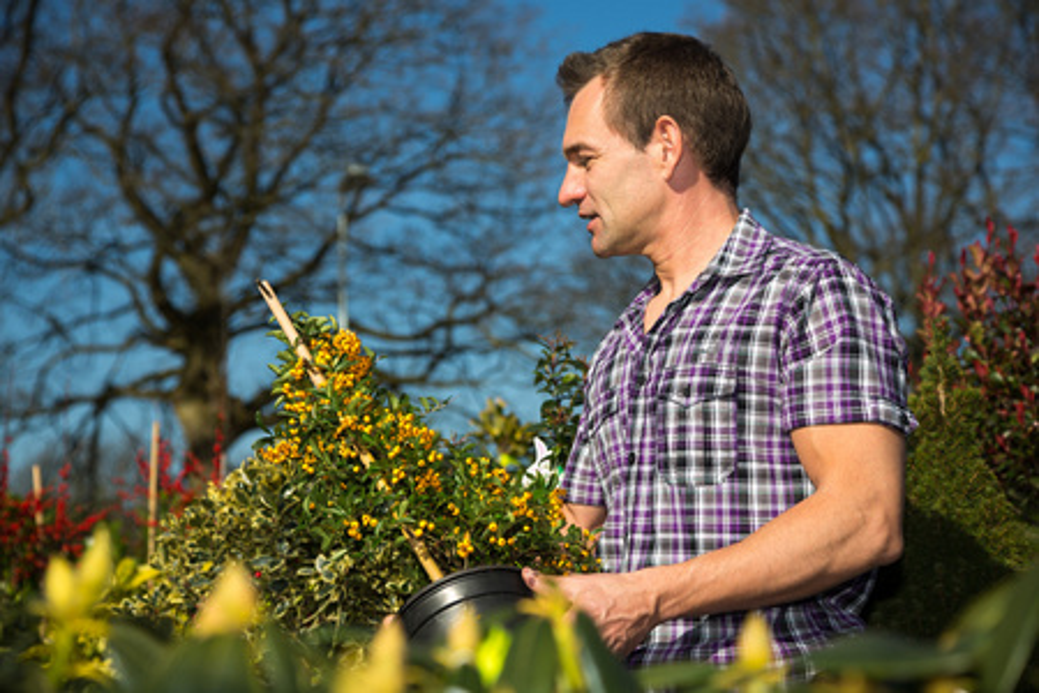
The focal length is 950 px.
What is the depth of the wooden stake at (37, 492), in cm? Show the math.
Opposite edges: (36, 463), (39, 526)
Actual span ≈ 36.8 cm
Apparent span = √((39 − 36)² + (526 − 463)²) = 63 px
Depth = focal length × actual span / apparent span = 950 × 36.8 / 63 = 554.9 cm
